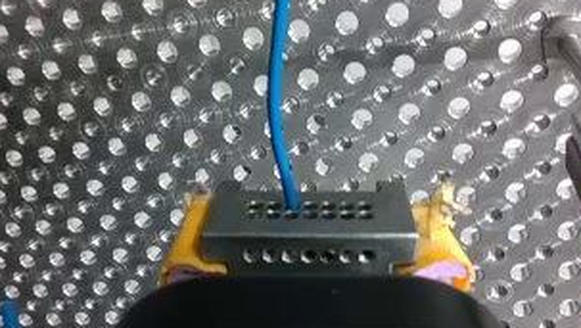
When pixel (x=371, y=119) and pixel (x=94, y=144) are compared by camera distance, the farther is pixel (x=94, y=144).
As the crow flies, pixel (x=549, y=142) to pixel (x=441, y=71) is 5.3 centimeters.
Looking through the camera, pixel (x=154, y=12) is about 25.0 centimeters away.
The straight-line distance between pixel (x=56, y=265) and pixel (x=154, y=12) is 15.9 centimeters.
